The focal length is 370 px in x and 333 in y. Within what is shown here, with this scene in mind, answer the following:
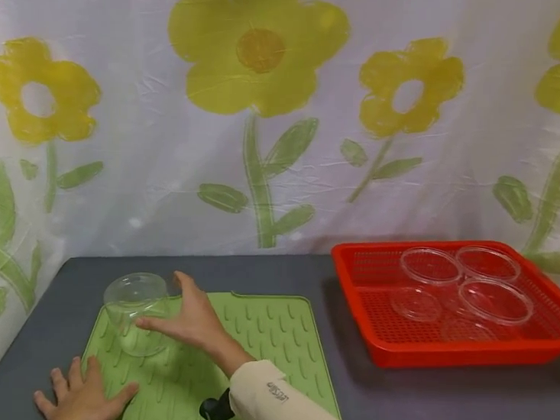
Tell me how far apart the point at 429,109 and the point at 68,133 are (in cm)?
63.9

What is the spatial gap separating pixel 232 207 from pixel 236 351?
0.385m

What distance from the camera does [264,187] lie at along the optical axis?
75.6 centimetres

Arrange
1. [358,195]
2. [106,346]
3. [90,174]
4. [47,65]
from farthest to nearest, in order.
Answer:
[358,195] > [90,174] > [106,346] > [47,65]

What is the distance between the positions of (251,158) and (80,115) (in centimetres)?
30.8

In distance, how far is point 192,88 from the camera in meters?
0.595

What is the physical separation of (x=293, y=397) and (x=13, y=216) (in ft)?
1.608

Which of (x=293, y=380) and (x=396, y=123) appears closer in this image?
(x=293, y=380)

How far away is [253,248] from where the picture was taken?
0.849 m

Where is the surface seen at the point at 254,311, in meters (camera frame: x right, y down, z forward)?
(-0.048, 0.213, 0.686)

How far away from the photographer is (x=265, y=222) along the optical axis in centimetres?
80.2

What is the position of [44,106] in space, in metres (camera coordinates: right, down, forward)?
(-0.384, -0.187, 0.569)

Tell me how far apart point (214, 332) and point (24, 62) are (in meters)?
0.522

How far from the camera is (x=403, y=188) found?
79.9cm

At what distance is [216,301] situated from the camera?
70.3 centimetres

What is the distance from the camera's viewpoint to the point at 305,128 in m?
0.685

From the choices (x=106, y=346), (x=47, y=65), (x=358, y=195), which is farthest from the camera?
(x=358, y=195)

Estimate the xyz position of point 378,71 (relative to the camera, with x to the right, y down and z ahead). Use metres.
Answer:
(0.161, -0.253, 0.643)

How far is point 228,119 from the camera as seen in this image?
24.97 inches

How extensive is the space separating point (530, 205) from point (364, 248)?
1.175 feet

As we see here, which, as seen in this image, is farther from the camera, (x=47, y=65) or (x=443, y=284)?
(x=443, y=284)

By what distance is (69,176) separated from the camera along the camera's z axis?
2.158 ft

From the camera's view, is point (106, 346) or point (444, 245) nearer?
point (106, 346)
